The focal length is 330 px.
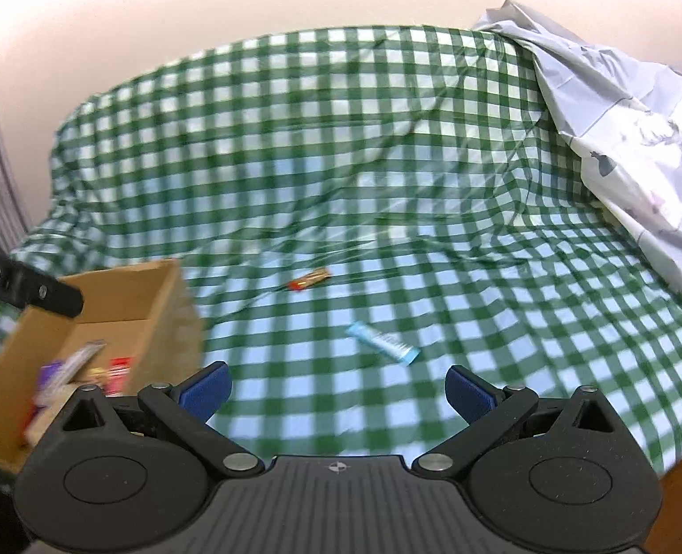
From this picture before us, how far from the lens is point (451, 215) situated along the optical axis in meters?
0.645

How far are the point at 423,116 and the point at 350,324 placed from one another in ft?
1.483

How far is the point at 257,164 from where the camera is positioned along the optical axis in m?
0.621

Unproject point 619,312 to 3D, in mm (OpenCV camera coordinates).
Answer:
(459, 53, 398)

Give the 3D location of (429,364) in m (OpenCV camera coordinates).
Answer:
(0.109, 0.107, 0.389)

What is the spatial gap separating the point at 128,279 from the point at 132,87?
46.8 cm

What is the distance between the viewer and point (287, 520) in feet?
0.132

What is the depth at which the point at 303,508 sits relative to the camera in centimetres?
4.3

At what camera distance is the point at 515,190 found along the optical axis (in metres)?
0.622

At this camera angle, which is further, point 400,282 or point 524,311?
point 400,282

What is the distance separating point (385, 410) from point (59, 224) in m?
0.778

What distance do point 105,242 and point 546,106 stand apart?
1.097 m

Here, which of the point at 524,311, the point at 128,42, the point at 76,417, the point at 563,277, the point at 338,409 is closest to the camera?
the point at 76,417

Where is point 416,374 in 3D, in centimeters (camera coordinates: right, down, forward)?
(9.1, 11.6, 37.9)

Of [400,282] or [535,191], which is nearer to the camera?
[400,282]

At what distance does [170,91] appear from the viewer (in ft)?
1.816

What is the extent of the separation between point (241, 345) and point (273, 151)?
38.3cm

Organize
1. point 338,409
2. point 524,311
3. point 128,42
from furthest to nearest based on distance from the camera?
1. point 128,42
2. point 524,311
3. point 338,409

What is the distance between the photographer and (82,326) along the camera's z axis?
0.450m

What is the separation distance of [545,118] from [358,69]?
0.463 m

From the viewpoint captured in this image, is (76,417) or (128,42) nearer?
(76,417)

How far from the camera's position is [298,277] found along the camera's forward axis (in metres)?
0.558

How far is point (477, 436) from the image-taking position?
0.064 metres
